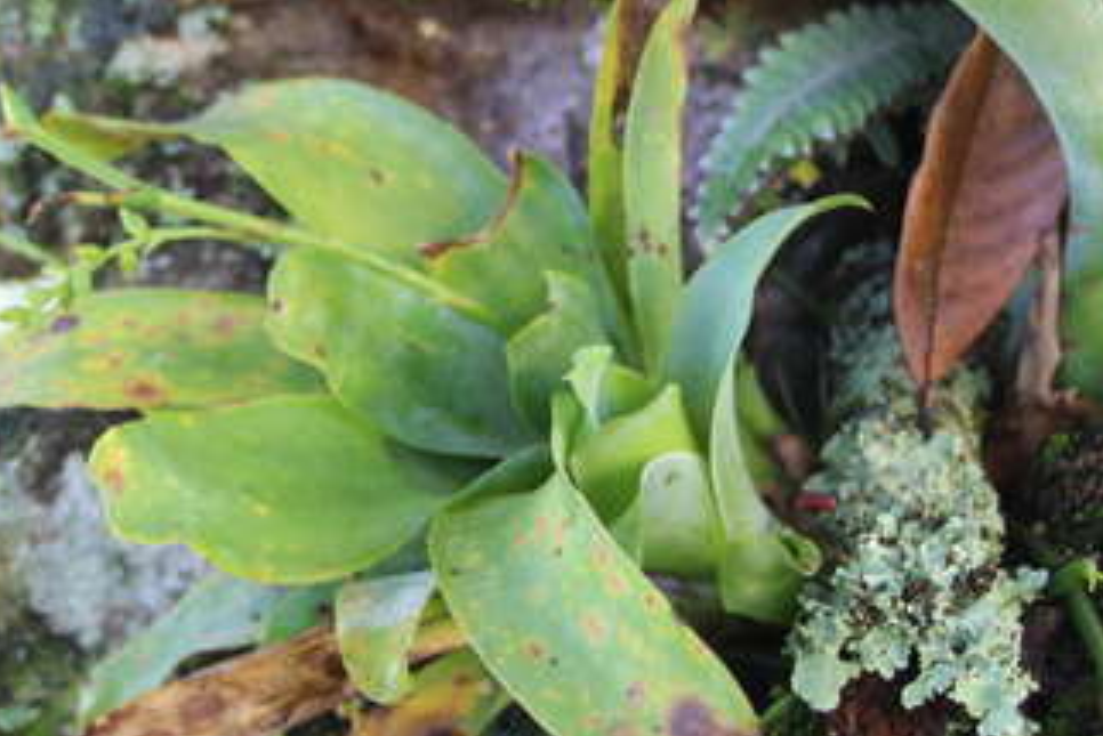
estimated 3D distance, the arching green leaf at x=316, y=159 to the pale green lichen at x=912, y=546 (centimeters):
19.8
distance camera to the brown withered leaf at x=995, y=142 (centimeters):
72.4
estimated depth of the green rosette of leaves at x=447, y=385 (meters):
0.719
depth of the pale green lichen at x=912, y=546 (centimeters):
68.3
